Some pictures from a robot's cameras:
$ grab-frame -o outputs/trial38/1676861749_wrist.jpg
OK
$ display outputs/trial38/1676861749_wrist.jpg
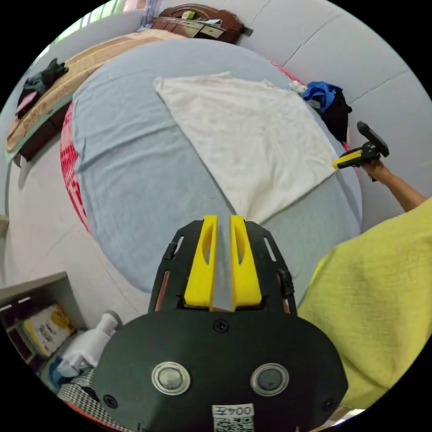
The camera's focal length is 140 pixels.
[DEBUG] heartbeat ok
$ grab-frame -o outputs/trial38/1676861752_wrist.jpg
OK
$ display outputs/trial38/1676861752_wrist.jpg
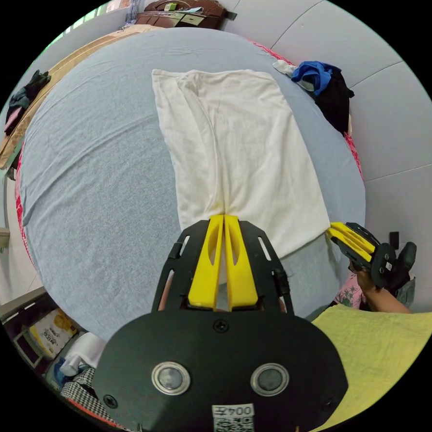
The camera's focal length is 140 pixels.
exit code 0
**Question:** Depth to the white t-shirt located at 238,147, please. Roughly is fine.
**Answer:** 23 cm.

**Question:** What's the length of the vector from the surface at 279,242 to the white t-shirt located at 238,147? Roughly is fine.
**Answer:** 19 cm.

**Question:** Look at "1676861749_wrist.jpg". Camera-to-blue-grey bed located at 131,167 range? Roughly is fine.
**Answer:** 20 cm.

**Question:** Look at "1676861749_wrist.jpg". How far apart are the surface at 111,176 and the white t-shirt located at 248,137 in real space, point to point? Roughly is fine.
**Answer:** 29 cm.

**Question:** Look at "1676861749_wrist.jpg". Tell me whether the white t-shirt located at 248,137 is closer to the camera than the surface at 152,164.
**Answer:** No.

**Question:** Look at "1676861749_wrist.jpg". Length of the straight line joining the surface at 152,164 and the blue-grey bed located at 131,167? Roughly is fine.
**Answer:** 4 cm.

